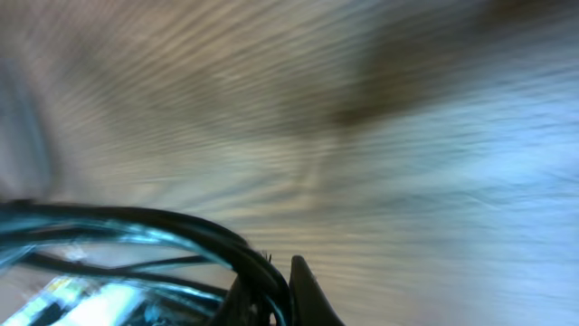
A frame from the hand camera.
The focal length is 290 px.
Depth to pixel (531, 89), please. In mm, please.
68 mm, roughly.

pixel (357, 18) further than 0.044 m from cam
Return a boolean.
true

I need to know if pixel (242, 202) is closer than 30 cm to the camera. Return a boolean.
true

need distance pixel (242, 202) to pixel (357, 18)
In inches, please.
roughly 4.4 in

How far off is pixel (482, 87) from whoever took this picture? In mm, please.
Roughly 72 mm from the viewpoint.

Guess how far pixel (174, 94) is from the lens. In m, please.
Depth: 0.129 m.

